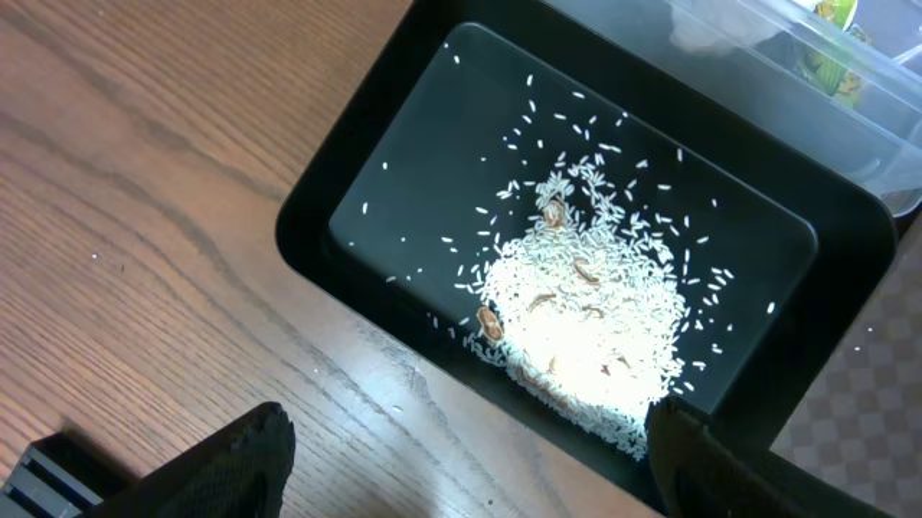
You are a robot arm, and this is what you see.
Question: Please report the distance between the fingertips and the black tray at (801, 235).
Answer: I'd put it at 10.3 in.

